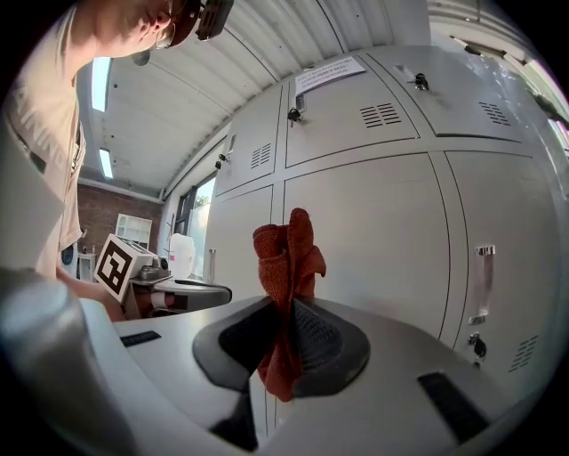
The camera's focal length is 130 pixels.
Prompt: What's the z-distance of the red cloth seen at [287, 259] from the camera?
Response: approximately 10.1 cm

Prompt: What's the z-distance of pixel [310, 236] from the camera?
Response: approximately 11.3 cm

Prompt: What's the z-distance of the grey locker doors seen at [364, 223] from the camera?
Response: approximately 18.0 cm

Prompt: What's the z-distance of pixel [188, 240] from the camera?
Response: approximately 124.7 cm

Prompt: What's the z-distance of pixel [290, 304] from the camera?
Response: approximately 9.7 cm

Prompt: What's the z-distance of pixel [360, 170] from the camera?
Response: approximately 19.3 cm

